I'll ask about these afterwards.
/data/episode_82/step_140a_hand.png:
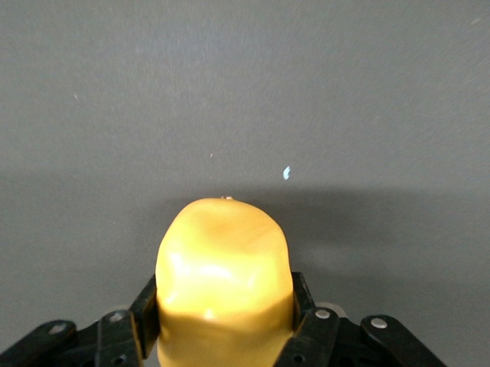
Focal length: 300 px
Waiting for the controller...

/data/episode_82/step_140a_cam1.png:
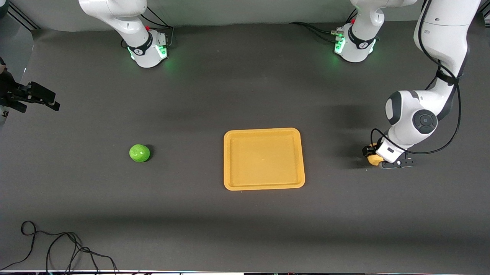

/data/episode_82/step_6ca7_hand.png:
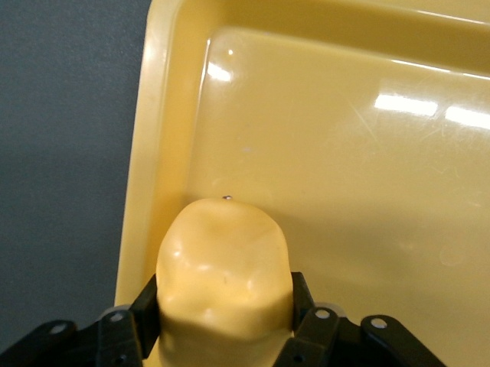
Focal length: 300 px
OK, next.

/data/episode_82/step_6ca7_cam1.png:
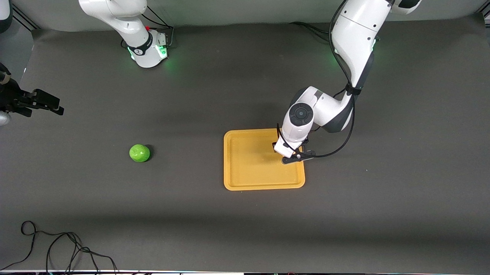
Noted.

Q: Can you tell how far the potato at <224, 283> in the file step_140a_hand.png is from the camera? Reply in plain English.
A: 4.7 inches from the camera.
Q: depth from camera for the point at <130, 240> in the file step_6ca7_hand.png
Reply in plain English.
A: I'd say 6.3 inches.
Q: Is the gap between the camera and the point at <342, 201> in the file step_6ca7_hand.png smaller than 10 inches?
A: yes
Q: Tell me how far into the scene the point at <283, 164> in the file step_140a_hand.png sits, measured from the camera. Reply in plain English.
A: I'd say 6.6 inches.
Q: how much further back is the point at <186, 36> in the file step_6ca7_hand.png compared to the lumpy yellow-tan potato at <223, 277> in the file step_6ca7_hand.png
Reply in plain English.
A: I'd say 1.3 inches.
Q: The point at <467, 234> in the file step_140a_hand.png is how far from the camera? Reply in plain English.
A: About 6.7 inches from the camera.
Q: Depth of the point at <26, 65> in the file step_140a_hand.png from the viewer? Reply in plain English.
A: 6.4 inches.
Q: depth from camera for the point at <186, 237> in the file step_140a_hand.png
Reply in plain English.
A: The depth is 5.0 inches.
